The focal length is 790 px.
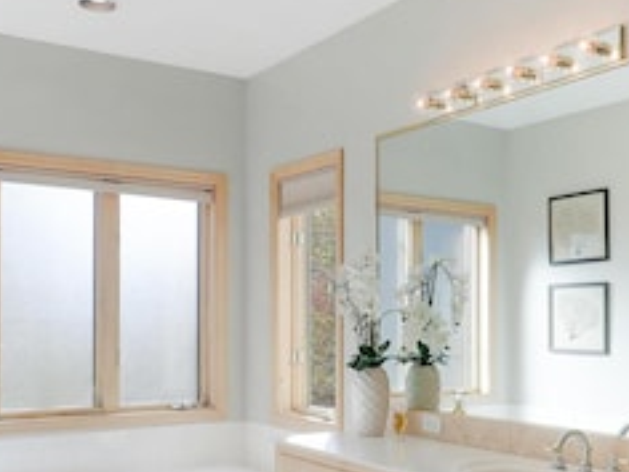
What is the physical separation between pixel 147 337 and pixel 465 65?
86.7 inches

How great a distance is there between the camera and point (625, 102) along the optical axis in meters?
2.56

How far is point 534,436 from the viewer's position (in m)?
2.75

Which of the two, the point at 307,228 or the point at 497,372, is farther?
the point at 307,228

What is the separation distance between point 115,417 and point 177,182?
1288mm

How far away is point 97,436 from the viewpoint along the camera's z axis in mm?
3902

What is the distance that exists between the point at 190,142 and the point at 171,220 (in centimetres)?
43

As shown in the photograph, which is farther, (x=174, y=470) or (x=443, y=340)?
(x=174, y=470)

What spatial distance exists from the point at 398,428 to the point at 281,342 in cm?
97

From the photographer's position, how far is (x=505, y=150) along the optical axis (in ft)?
9.84

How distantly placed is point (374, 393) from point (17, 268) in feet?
6.22

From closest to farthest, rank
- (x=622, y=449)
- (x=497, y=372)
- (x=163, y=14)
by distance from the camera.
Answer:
(x=622, y=449)
(x=497, y=372)
(x=163, y=14)

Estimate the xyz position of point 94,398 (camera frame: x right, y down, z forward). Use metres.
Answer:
(-1.14, 0.85, 4.02)

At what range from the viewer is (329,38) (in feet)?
12.8

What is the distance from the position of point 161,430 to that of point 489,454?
1.92 meters

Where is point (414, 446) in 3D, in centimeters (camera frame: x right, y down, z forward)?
(39, 83, 302)

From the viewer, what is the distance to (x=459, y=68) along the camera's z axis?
3150mm

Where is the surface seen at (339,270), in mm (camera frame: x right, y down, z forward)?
(111, 164, 3504)

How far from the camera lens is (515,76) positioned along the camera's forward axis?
2.88 metres

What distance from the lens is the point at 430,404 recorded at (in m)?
3.22

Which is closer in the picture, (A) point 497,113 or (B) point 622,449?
(B) point 622,449

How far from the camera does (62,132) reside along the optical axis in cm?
396

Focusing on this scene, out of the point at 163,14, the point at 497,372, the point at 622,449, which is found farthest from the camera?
the point at 163,14
